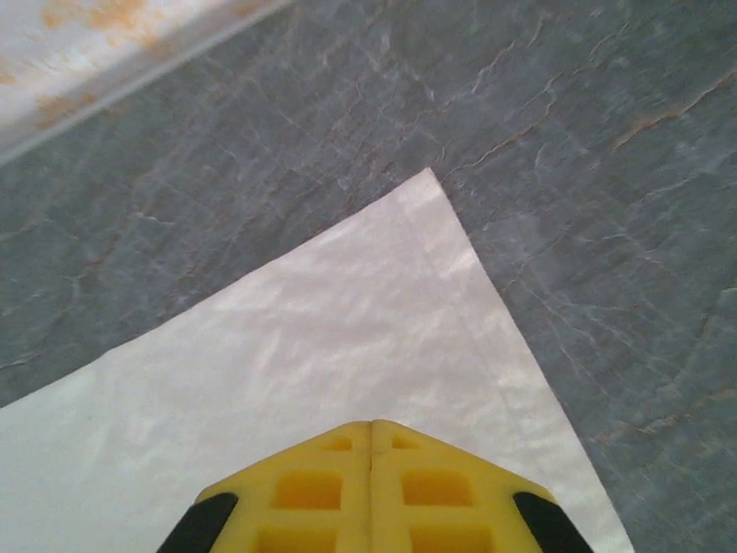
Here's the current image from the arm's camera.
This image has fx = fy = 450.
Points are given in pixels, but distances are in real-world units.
Input: I'd like to know the distance between point 107,323 and point 39,219.
Output: about 7.4 centimetres
Input: Need depth of point 595,113 from the camera.
Output: about 20.1 centimetres
Input: What depth would a depth sensor at the camera report for point 107,323?
Output: about 23.7 centimetres
Input: How far does point 519,305 lie from the point of view of this shot?
Output: about 20.1 centimetres
